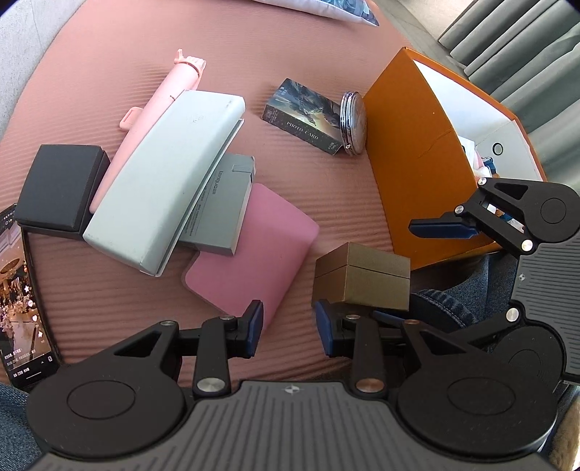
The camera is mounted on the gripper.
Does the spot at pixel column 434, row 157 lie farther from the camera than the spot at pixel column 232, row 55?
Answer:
No.
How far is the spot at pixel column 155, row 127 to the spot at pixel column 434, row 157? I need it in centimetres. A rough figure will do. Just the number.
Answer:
23
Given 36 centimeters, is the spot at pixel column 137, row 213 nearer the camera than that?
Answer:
Yes.
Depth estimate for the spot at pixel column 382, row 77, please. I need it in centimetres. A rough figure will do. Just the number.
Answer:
25
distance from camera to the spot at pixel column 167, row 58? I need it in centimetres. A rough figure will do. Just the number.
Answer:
25
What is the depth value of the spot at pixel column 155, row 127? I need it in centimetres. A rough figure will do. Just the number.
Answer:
18
